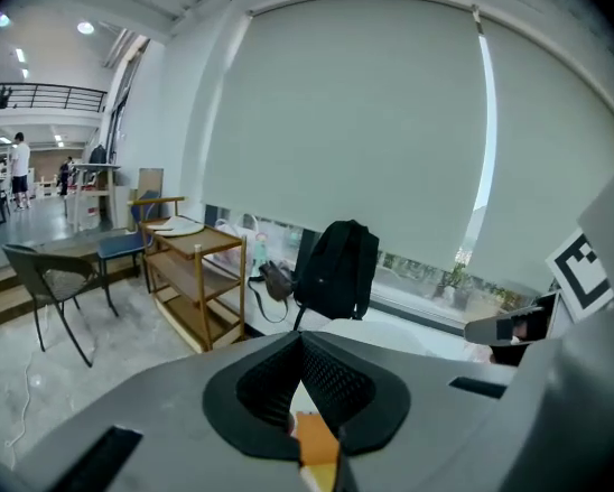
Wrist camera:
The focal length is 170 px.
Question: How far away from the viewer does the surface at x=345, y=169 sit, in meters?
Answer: Around 0.798 m.

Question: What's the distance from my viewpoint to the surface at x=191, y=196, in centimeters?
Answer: Around 107.2 cm.

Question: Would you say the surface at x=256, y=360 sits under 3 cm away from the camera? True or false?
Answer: False.

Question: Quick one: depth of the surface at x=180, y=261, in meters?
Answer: Somewhere near 0.850 m.

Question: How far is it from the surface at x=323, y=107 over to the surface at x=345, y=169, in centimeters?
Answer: The distance is about 37.4 cm.

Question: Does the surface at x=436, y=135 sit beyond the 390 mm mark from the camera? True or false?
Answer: True.

